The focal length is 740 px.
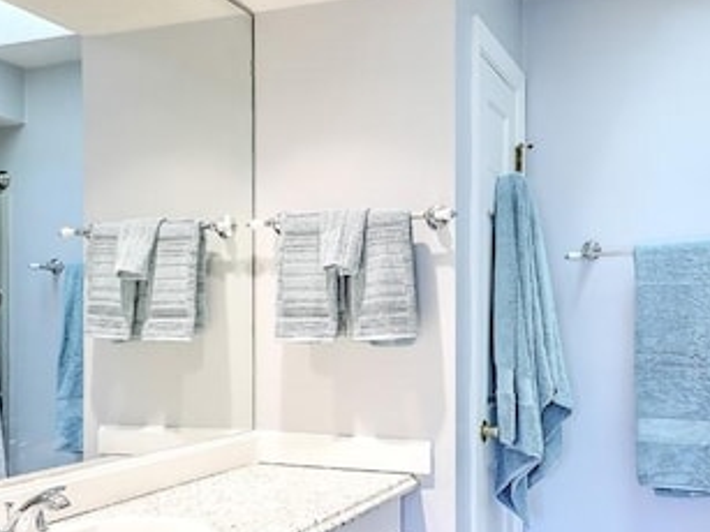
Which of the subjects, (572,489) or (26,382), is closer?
(26,382)

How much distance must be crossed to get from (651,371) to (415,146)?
1135mm

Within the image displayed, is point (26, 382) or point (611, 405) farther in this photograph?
point (611, 405)

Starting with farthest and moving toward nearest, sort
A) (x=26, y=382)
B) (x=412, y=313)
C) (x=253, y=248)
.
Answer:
(x=253, y=248), (x=412, y=313), (x=26, y=382)

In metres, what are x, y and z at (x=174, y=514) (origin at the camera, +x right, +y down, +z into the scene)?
(-0.40, 0.56, 1.65)

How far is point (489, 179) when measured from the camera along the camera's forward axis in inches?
95.4

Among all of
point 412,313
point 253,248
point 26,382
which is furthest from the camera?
point 253,248

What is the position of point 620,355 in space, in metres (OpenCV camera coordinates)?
(0.97, 0.32, 2.58)

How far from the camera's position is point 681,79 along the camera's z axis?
8.50ft

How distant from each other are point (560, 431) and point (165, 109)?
164cm

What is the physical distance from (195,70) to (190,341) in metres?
0.80

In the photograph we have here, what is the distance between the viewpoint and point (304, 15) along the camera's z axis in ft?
7.64

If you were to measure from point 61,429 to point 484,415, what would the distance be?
1.21 m

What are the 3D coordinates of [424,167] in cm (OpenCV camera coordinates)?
(20, -27, 211)

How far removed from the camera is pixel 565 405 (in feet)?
7.75

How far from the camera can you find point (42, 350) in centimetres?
172

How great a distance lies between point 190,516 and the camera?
163 cm

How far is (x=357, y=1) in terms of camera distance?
2239 mm

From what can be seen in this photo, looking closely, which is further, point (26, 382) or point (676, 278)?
point (676, 278)

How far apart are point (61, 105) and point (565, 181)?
1.71 meters

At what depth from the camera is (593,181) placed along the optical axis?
2.68m

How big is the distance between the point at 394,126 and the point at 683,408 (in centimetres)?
134

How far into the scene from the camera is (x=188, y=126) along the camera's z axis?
2260 millimetres
